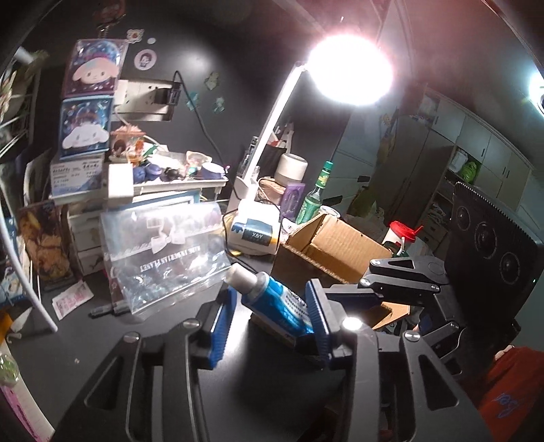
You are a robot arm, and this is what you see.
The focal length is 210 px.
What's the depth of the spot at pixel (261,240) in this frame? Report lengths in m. 0.460 metres
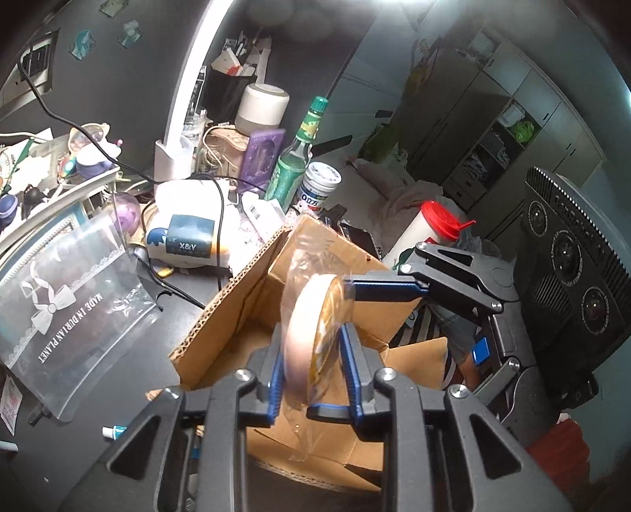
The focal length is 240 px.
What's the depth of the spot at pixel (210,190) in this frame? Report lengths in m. 0.302 metres
